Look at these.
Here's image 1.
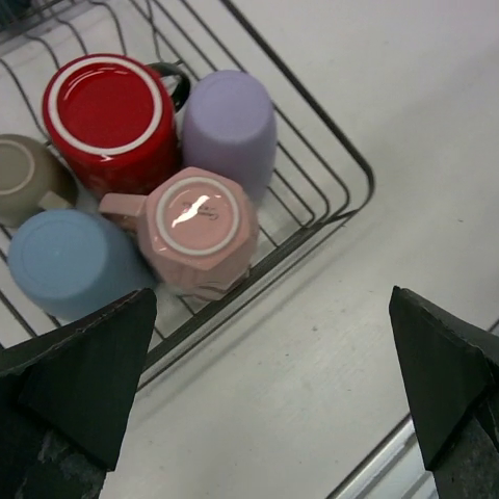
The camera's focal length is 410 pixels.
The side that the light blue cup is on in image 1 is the left.
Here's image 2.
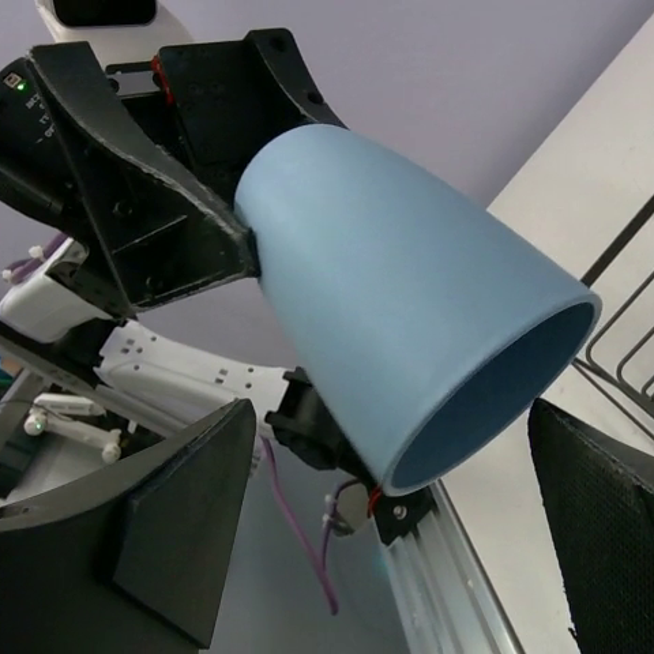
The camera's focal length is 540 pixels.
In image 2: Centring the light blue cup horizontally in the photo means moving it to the left.
